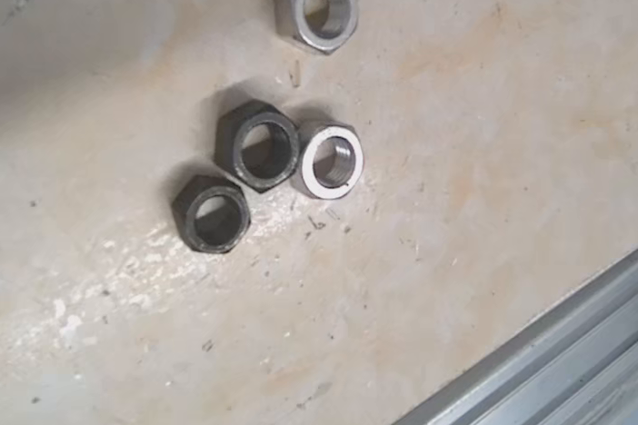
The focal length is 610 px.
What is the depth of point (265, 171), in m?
0.191
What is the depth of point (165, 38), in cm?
17.6
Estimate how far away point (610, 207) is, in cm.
31.1
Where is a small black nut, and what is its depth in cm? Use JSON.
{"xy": [212, 215], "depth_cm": 19.0}
